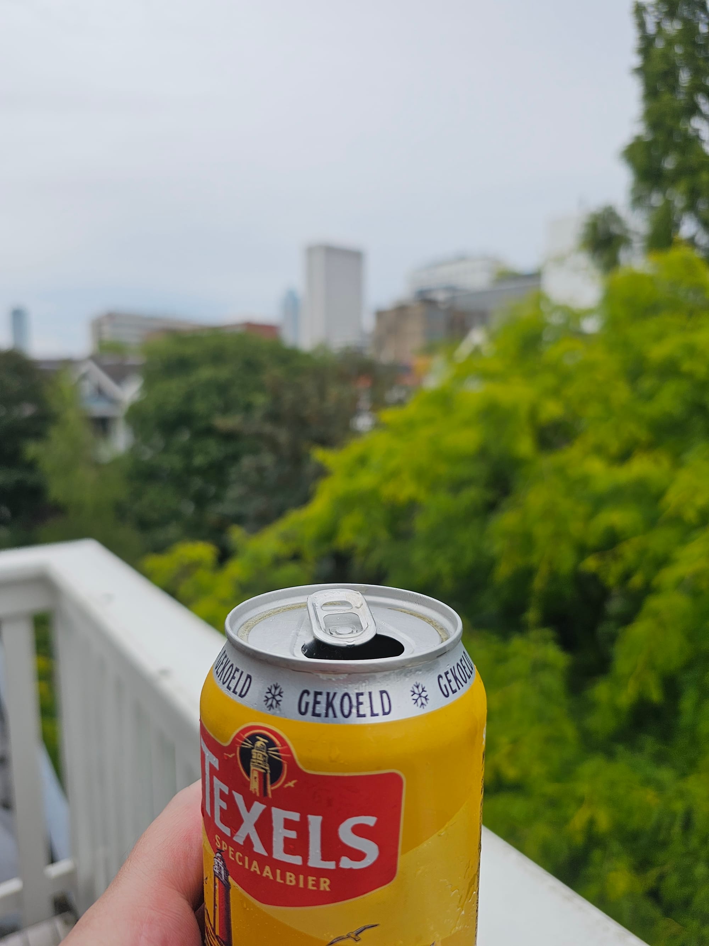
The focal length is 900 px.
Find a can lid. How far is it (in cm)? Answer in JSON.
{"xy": [343, 628], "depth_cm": 20.2}
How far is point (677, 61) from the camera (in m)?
0.27
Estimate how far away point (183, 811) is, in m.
0.22
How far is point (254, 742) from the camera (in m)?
0.19
